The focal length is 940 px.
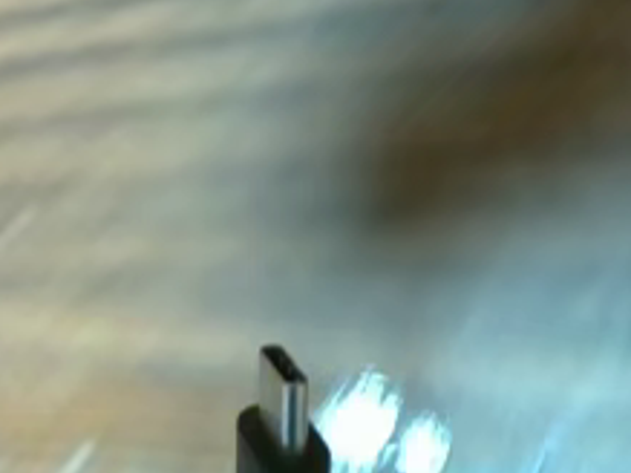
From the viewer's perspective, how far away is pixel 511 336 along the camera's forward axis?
121mm

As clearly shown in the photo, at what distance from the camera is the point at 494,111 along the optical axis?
109mm

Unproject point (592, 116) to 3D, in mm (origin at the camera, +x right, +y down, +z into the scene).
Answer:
(31, -13, 106)

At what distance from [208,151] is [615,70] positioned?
51mm

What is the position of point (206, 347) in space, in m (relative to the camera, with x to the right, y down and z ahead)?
(-0.016, 0.016, 0.135)

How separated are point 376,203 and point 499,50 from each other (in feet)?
0.080

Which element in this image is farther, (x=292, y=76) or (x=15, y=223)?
(x=15, y=223)

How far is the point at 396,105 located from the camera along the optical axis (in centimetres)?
11.2

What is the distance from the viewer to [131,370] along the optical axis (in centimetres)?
14.1

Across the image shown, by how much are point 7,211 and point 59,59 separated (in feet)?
0.085

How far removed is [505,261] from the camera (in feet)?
0.383

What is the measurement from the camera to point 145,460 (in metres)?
0.148

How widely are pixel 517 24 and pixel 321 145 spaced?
0.091ft

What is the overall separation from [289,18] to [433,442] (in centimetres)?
6.1

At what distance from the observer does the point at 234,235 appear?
0.415ft

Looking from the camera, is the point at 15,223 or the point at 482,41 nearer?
the point at 482,41

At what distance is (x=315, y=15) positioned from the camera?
11.1 cm

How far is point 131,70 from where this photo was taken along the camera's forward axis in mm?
121

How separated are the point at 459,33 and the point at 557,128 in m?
0.016

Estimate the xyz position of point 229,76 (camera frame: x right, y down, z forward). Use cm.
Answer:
(-1.1, -2.0, 11.7)

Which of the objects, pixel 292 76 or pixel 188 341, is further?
pixel 188 341
